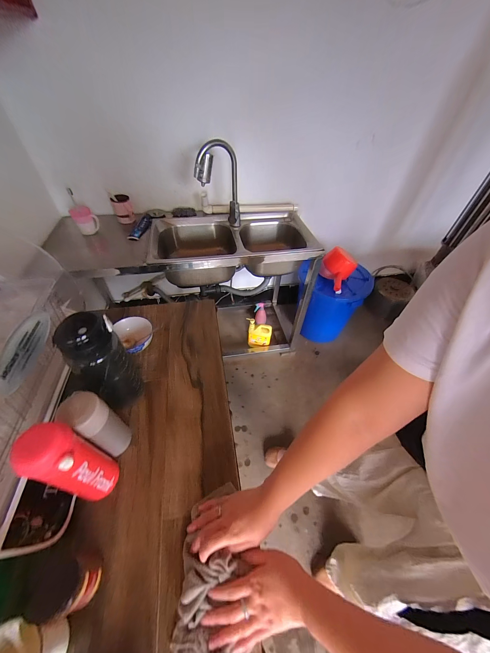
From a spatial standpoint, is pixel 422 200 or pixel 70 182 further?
pixel 422 200

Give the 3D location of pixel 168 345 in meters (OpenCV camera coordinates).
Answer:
(-0.229, 0.057, 0.705)

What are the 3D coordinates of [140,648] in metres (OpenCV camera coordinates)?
(-0.154, 0.474, 0.348)

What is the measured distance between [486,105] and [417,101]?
13.22 inches

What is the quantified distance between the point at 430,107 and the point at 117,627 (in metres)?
1.998

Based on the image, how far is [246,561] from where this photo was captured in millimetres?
386

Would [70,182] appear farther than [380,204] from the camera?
No

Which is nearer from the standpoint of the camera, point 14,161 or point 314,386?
point 14,161

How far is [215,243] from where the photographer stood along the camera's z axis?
127.5 centimetres

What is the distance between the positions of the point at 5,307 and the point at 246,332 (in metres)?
1.257

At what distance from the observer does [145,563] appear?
0.406m

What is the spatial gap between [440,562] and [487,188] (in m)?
1.406

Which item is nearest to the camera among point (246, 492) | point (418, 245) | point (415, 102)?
point (246, 492)

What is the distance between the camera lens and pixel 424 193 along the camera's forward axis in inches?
57.24

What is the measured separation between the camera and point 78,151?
1.002 meters

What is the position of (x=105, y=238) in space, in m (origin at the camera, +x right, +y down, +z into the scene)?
(-0.640, -0.405, 1.080)

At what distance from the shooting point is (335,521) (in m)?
1.016

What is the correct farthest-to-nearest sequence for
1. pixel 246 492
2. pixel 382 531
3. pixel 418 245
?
pixel 418 245 → pixel 382 531 → pixel 246 492

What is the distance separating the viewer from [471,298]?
197 mm

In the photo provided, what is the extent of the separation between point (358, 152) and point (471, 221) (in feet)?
2.068

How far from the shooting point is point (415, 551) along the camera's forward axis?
16.68 inches

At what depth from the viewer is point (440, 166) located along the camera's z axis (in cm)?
132.8

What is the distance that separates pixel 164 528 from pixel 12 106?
1.393 metres
